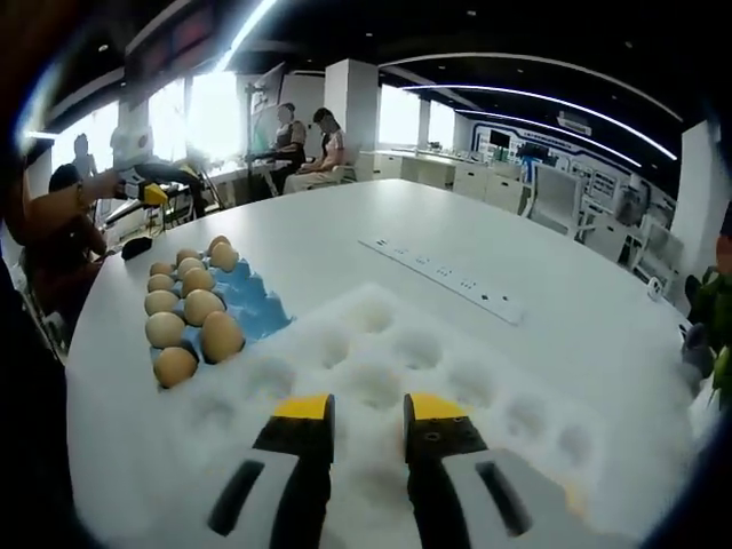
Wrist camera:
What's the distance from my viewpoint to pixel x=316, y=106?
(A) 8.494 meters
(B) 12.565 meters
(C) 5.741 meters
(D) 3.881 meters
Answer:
(D) 3.881 meters
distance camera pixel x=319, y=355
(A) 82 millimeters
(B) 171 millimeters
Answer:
(B) 171 millimeters
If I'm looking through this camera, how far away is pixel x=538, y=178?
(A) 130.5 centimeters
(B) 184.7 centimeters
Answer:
(A) 130.5 centimeters
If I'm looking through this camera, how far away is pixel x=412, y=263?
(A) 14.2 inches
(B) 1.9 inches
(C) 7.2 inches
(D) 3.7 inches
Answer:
(A) 14.2 inches
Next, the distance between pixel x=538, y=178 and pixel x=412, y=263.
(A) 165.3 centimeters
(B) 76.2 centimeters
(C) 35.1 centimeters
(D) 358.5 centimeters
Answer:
(A) 165.3 centimeters
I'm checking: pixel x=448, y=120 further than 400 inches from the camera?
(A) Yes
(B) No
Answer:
(B) No
